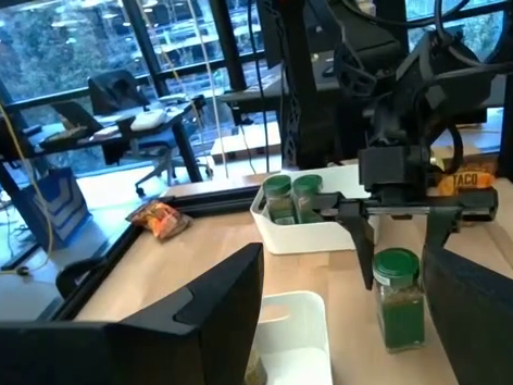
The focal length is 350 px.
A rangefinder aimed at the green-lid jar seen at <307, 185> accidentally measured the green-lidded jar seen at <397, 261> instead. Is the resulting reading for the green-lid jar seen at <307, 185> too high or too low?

too low

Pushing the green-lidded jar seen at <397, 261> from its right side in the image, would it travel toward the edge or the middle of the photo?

the middle

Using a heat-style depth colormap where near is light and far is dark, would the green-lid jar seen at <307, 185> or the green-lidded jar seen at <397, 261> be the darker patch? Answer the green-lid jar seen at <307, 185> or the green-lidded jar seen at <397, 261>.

the green-lid jar

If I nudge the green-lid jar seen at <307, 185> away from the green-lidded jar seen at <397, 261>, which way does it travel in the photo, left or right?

left

